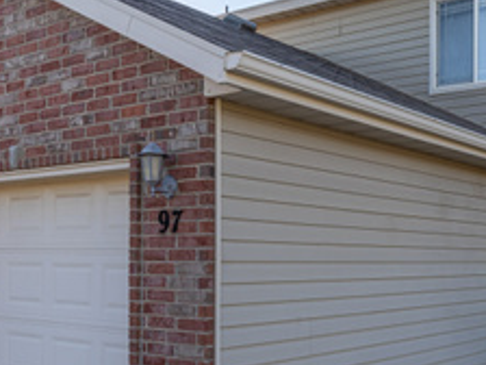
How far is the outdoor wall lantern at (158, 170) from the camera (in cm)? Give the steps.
Endpoints: (149, 142), (169, 200)
Real span: about 37.4 cm
Apparent span = sqrt((169 - 149)^2 + (200 - 142)^2) = 61 px
Focal length: about 700 px
Depth = focal length * real span / apparent span = 700 * 37.4 / 61 = 429.2 cm
